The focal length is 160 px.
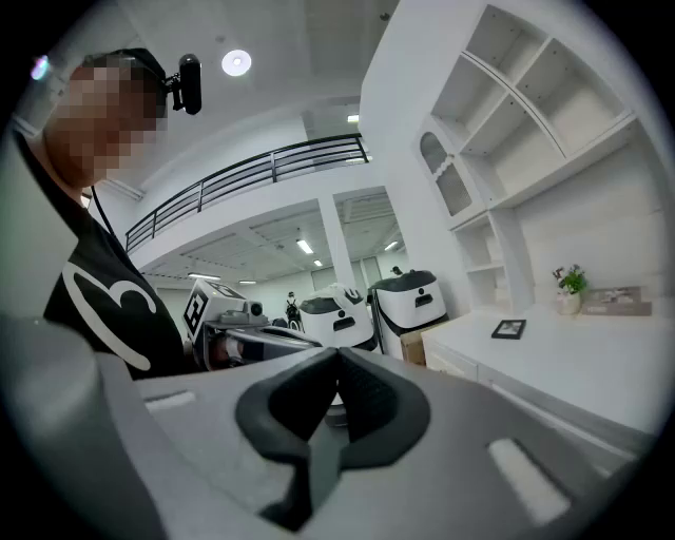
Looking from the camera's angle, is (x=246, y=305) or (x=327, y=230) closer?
(x=246, y=305)

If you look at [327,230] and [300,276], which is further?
[300,276]

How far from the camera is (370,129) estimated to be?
6.526ft

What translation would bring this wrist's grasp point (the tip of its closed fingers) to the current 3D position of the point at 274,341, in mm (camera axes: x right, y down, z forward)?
(-54, 16, 33)

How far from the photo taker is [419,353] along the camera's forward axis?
0.87 m

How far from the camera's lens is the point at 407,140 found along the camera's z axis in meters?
1.33

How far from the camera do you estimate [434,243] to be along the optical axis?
56.79 inches

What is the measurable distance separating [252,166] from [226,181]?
1.807 ft

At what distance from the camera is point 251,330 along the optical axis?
173mm

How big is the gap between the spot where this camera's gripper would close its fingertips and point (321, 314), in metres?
1.06

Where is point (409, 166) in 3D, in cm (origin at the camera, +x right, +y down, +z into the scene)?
(76.9, -112.2, 146.6)

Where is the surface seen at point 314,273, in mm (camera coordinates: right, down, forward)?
(-850, 149, 5623)

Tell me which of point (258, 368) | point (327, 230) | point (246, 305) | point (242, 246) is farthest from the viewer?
point (242, 246)

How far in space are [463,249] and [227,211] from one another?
283.3 centimetres

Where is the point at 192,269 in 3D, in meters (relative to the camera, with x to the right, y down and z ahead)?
(-3.647, -0.002, 3.154)

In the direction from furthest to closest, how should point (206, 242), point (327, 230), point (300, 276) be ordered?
point (300, 276) > point (206, 242) > point (327, 230)

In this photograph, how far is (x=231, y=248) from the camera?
9.849ft

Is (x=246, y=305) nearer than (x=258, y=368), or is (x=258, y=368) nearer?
(x=258, y=368)

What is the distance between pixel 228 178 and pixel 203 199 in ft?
1.97

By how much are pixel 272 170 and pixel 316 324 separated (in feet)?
8.35

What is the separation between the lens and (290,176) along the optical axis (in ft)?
7.67

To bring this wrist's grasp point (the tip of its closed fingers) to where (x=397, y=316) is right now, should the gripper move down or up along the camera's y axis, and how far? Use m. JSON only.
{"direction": "down", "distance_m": 0.324}

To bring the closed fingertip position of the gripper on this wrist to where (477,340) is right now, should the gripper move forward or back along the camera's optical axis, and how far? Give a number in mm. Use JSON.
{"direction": "forward", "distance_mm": 385}

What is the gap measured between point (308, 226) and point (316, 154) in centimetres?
139.4

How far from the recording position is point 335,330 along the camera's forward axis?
1120mm

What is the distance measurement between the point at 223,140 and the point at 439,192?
4.50 m

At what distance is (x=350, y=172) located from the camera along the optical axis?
2162 millimetres
